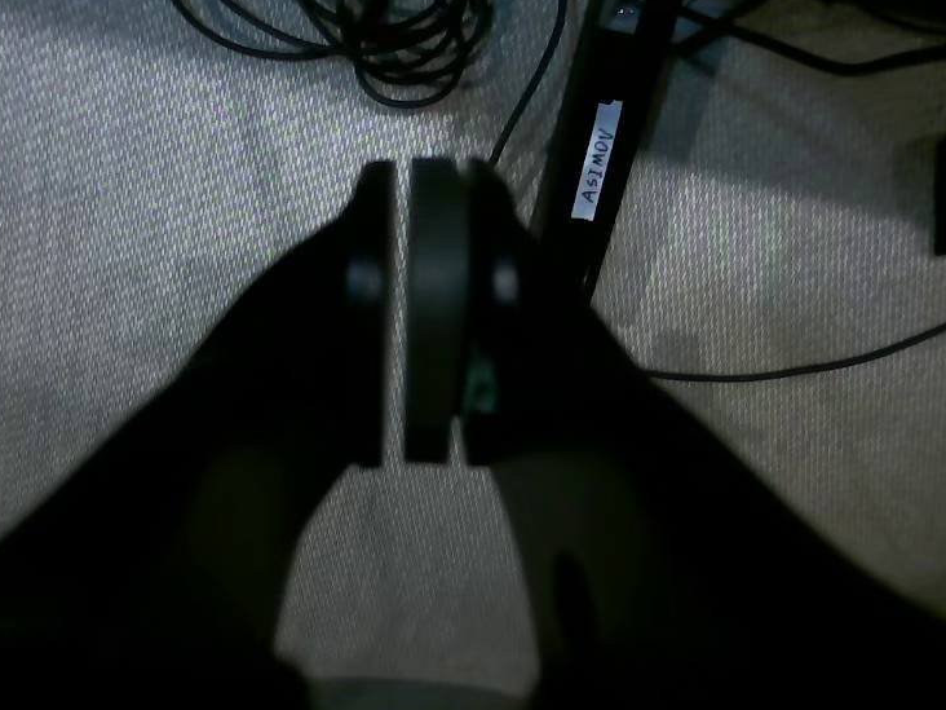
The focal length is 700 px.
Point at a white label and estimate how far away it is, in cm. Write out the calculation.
Pixel: (606, 139)
Edge pixels: (582, 219), (611, 101)
Span in the image = √((611 - 582)² + (219 - 101)²) = 122 px
Real span ≈ 11.3 cm
Distance = focal length · real span / span in the image = 700 · 11.3 / 122 = 64.8 cm
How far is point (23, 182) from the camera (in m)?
0.74
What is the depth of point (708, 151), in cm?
73.2
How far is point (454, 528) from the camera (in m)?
0.90
